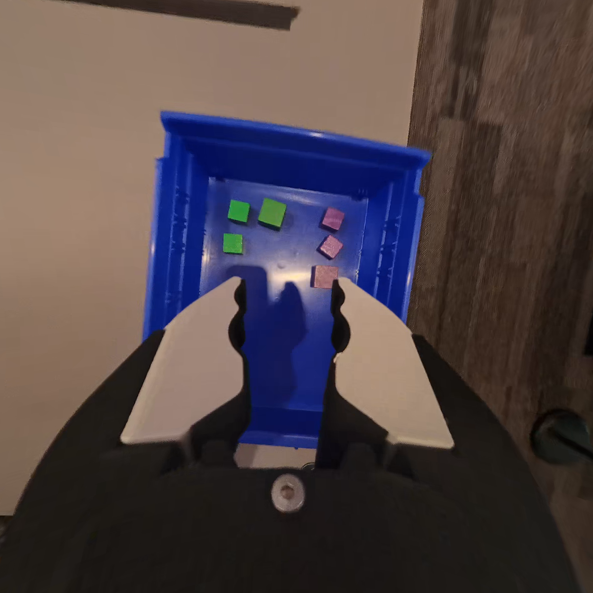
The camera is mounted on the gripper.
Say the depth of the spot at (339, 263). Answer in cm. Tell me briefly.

The range from the camera to the spot at (339, 263) is 32.9 cm.

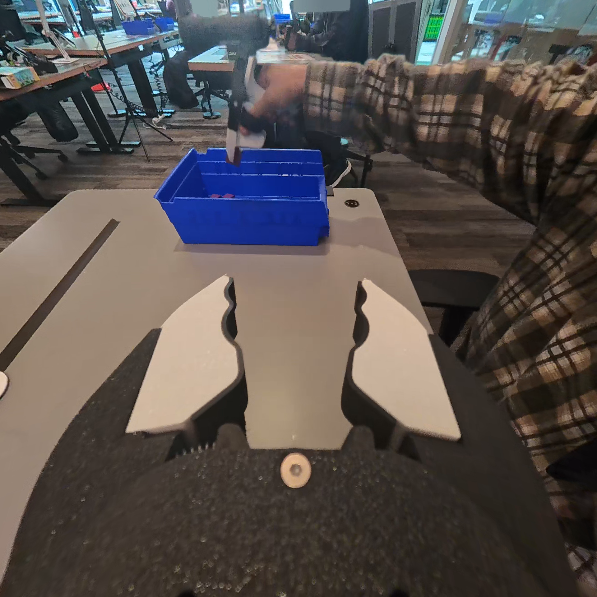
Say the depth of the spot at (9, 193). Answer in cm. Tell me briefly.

The range from the camera to the spot at (9, 193) is 206.6 cm.

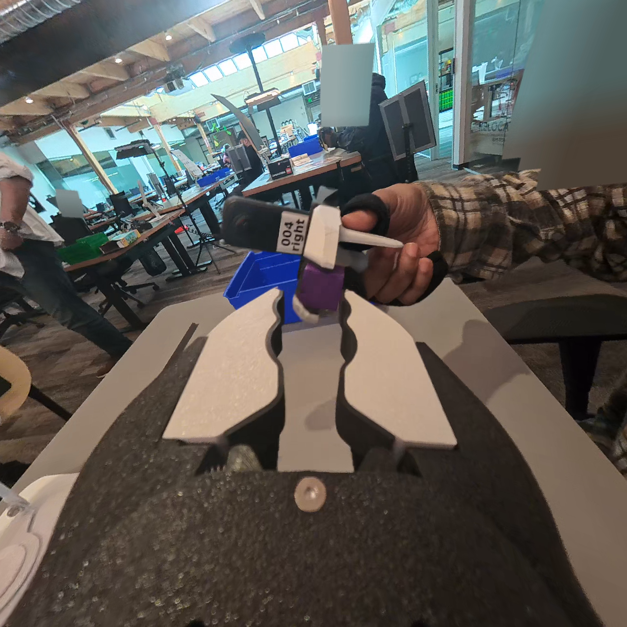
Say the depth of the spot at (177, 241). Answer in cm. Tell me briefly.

The range from the camera to the spot at (177, 241) is 314.3 cm.

